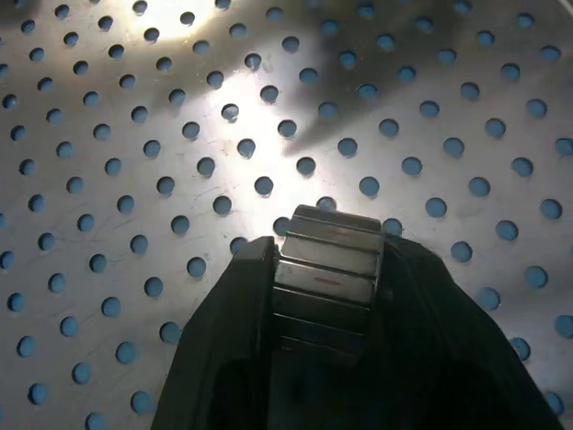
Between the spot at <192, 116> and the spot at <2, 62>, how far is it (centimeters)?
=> 8.6 centimeters.
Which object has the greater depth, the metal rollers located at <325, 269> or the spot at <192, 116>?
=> The spot at <192, 116>.
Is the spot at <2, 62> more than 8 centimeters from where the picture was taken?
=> Yes.
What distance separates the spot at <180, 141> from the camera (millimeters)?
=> 125 millimeters.
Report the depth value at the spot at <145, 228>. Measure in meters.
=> 0.118 meters.
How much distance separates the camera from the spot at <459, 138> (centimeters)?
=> 11.4 centimeters.
